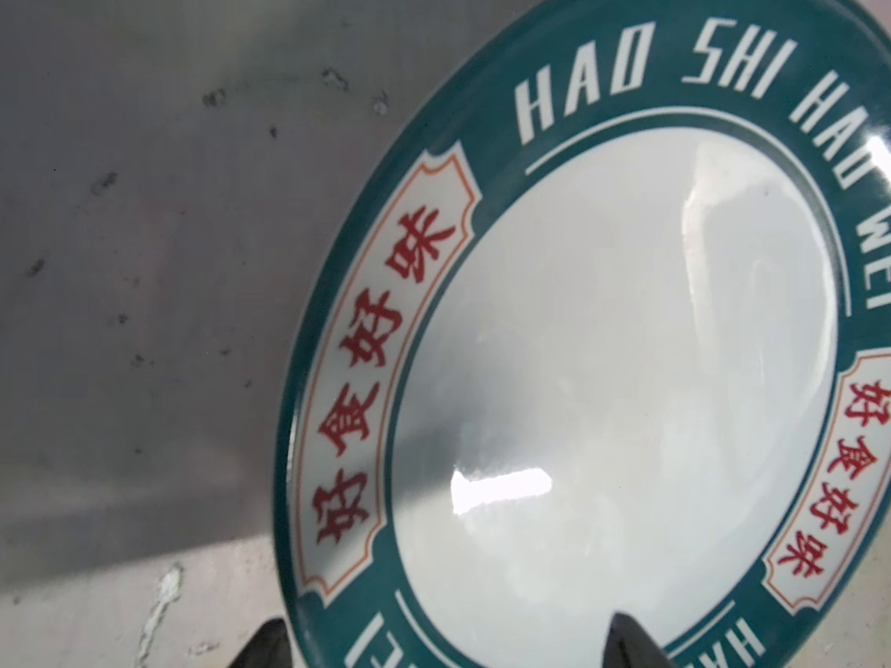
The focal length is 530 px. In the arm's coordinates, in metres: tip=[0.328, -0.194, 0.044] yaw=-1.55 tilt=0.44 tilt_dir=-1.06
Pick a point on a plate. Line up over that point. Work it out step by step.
Plate: at (618, 352)
Going straight down, the gripper lands at: (403, 569)
Offset right in the image ≈ 0.057 m
Offset up in the image ≈ 0.037 m
Image right, in the arm's axes = (cos(yaw), sin(yaw)) = (cos(-1.55), sin(-1.55)) = (0.021, -1.000)
Image up, in the arm's axes = (-sin(yaw), cos(yaw)) = (1.000, 0.021)
Move = offset right · image right + offset up · image up = 0.057 · (0.021, -1.000) + 0.037 · (1.000, 0.021) = (0.038, -0.056) m
Target = tip + move = (0.328, -0.194) + (0.038, -0.056) = (0.366, -0.250) m
Length of the move = √(0.038² + (-0.056)²) = 0.068 m
Lined up before moving (within 0.02 m)? 0.068 ≥ 0.02, so no
